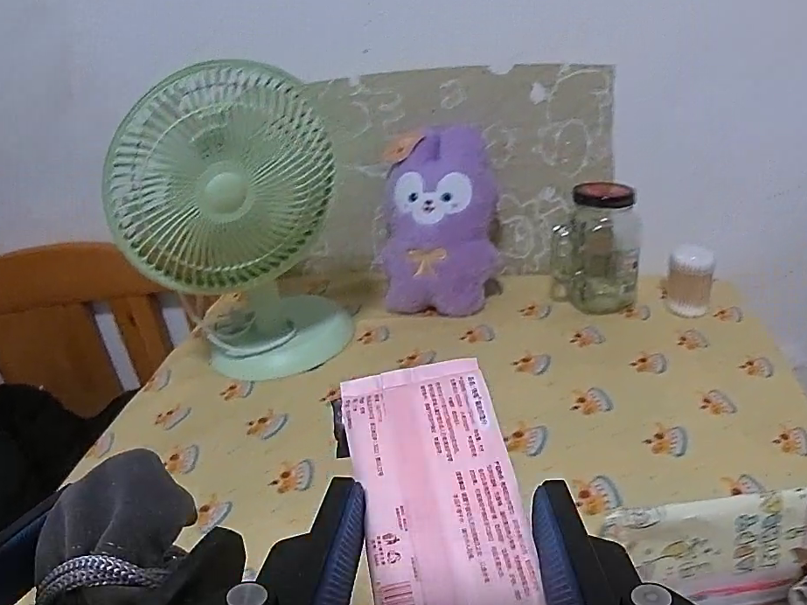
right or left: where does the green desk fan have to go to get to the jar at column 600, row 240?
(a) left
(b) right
b
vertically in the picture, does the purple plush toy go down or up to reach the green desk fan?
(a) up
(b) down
a
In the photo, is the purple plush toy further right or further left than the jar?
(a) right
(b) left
b
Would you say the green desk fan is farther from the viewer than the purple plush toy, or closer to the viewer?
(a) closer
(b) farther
a
